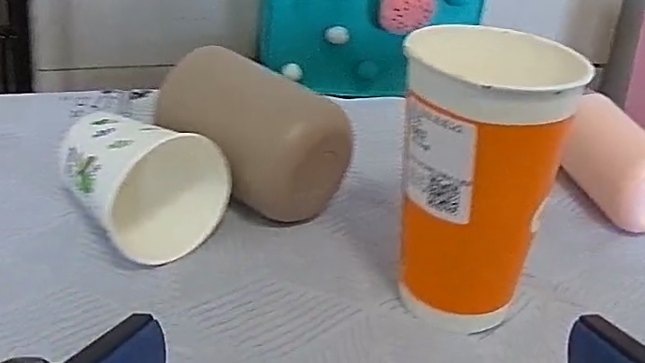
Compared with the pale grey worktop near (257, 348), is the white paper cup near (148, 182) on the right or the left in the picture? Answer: left
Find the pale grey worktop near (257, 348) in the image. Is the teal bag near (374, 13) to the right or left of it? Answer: right
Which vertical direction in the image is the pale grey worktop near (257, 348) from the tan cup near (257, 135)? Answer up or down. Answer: down
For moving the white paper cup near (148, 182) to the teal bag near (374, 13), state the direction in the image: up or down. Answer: up
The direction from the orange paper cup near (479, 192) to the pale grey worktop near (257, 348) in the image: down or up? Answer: down
